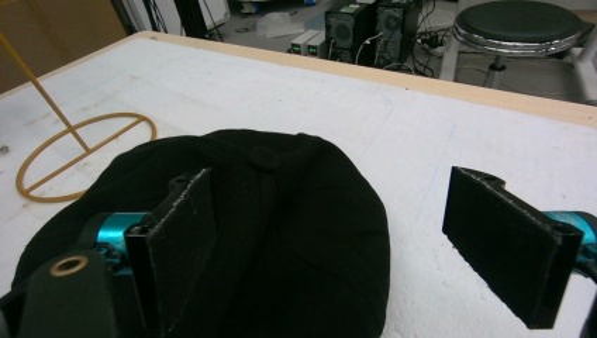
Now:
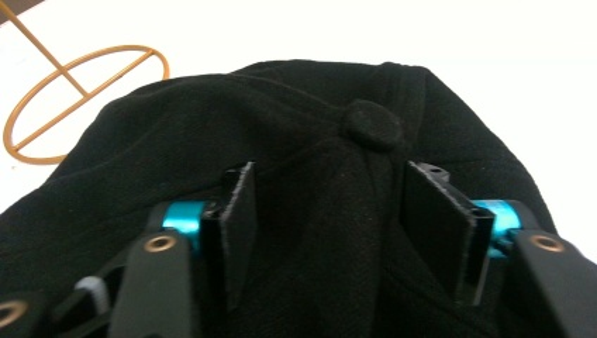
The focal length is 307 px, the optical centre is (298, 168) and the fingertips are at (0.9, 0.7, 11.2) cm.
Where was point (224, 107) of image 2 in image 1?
[186, 152]
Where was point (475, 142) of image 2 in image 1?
[345, 178]
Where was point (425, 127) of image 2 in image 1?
[312, 167]
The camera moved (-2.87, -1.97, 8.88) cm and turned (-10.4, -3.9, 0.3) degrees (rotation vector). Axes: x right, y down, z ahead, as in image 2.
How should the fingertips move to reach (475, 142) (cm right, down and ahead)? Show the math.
Same point in image 1: (345, 178)
Lens distortion: small
Corrected for the turn = (345, 178) rotated by (10.4, 3.9, -0.3) degrees = (367, 121)
Parallax in x = 367 - 475 = -108 px
Pixels from centre = 367 - 298 = 69 px
Depth = (focal length × move right - pixels from centre × move ahead) / parallax = (307 × (-2.87) - 69 × 8.88) / (-108) = (-881.09 - 612.72) / (-108) = -1493.81 / (-108) = 13.8 cm
Right of the camera = (x - centre x) × depth / focal length = (475 - 298) × 13.8 / 307 = 8.0 cm
Down from the camera = (y - centre y) × depth / focal length = (142 - 168) × 13.8 / 307 = -1.2 cm
Offset = (right, down, depth) - fingertips = (8.0, -1.2, 13.8) - (0.9, 0.7, 11.2) = (7.1, -1.9, 2.6) cm
Between the fingers? no
